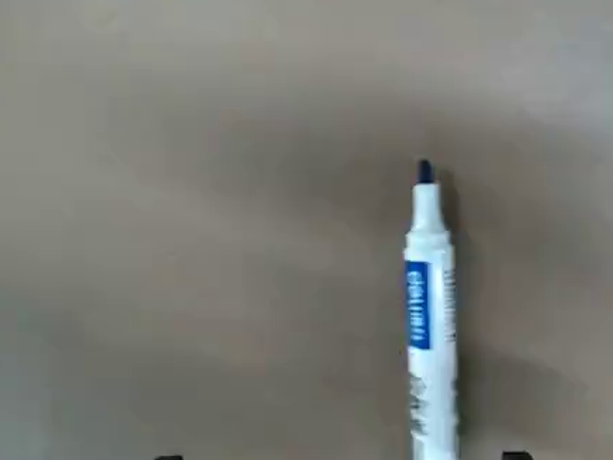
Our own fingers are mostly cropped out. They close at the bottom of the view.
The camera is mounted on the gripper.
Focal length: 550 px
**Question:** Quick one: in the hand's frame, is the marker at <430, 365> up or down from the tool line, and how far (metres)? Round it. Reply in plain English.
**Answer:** 0.02 meters up relative to the gripper axis.

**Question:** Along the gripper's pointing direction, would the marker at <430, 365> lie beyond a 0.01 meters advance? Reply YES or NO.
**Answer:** YES

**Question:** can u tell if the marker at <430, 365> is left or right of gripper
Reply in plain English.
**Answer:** Right, no doubt.

